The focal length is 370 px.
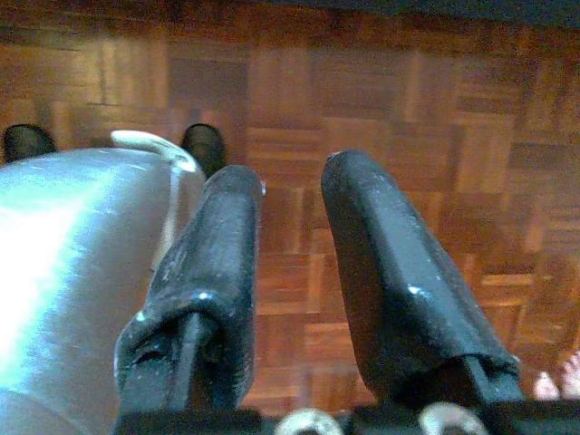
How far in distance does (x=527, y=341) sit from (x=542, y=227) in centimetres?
30.7

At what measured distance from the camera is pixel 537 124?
0.727m

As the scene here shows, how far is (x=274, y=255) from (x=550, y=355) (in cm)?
79.5

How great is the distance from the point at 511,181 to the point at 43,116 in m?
0.881

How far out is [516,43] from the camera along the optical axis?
0.666m

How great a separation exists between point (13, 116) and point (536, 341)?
3.971 feet

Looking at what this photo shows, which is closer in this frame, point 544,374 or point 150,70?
point 150,70

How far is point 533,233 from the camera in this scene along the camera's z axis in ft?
2.685

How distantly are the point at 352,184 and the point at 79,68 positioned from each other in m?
0.641

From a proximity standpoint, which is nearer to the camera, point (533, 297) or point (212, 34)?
point (212, 34)

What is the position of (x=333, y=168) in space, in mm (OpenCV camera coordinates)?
(11, -11, 90)

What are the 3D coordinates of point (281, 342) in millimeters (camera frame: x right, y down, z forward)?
(-18, 276, 779)

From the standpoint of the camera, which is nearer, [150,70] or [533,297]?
[150,70]

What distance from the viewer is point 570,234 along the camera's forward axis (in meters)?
0.835

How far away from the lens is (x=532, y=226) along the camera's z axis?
81.2 cm

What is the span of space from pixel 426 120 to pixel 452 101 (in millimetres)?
60

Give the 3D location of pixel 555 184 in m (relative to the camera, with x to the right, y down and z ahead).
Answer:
(0.573, -0.060, 0.785)

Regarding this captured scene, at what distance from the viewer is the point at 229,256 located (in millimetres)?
60

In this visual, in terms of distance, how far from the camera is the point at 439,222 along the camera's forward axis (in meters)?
0.760

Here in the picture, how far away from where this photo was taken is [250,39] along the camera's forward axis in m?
0.591

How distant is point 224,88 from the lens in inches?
23.94
